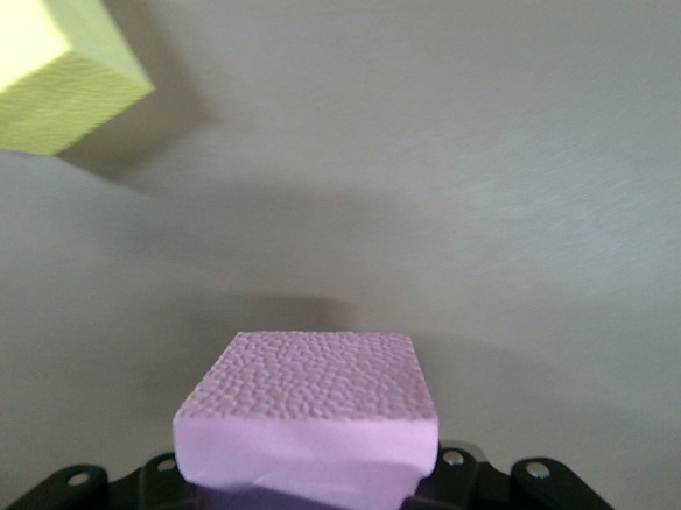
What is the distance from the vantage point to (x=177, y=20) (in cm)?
20.4

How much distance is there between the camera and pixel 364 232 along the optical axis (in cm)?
20.7

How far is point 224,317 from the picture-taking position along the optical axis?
21.6 cm

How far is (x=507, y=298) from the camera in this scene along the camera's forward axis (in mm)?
205

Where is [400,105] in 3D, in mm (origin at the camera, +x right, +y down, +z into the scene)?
(27, -67, 200)

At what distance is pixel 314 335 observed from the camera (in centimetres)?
15.6

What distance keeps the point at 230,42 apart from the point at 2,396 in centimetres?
20.6

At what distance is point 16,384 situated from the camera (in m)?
0.227

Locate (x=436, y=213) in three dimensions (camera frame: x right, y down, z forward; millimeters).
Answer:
(44, -19, 204)

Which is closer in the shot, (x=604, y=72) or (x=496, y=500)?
(x=496, y=500)

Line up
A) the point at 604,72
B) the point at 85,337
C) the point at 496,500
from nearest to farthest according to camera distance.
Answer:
the point at 496,500 < the point at 604,72 < the point at 85,337

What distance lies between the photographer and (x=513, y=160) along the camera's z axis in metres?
0.199

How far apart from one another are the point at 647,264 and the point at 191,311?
212 millimetres

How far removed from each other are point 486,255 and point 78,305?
196mm

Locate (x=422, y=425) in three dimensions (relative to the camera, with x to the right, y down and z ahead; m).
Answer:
(0.019, 0.039, 0.103)

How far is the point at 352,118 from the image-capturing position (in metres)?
0.203

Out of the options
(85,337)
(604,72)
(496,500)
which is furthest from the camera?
(85,337)

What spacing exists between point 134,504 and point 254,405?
0.115 feet

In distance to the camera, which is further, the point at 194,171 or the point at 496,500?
the point at 194,171

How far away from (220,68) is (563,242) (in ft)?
0.573

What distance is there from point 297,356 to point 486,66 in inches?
5.91

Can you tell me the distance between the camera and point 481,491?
105 mm
